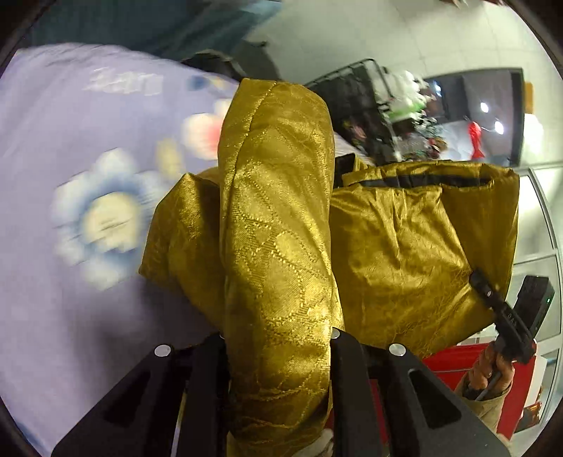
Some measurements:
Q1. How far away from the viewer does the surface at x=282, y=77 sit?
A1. It's about 112.3 cm away.

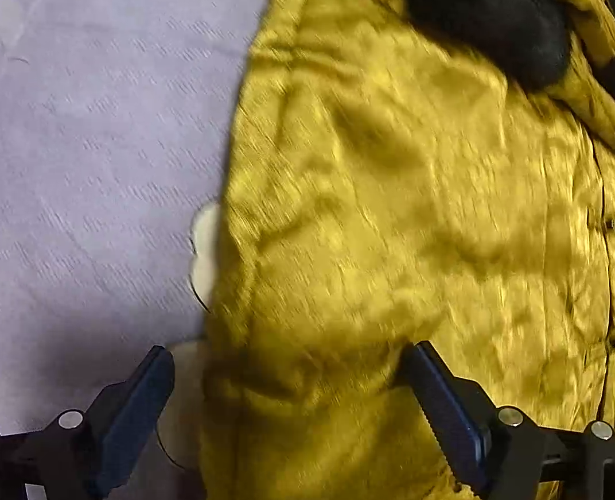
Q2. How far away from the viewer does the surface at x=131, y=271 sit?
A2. It's about 11.1 cm away.

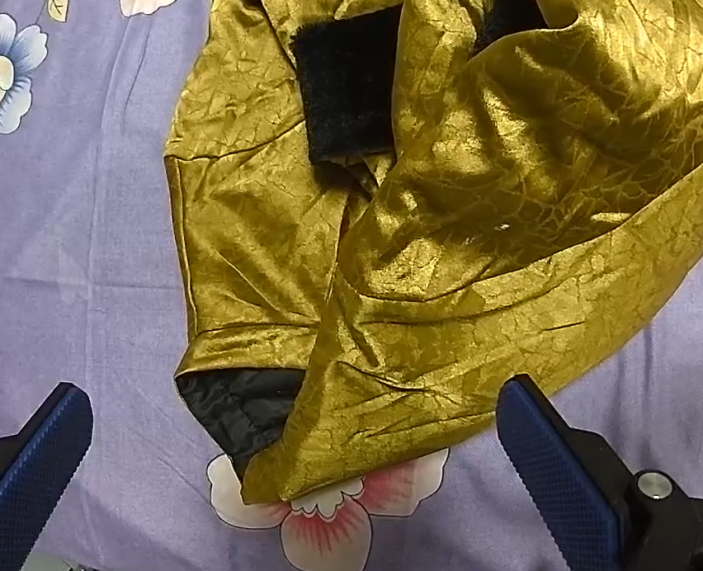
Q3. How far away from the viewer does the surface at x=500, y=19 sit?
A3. It's about 22.9 cm away.

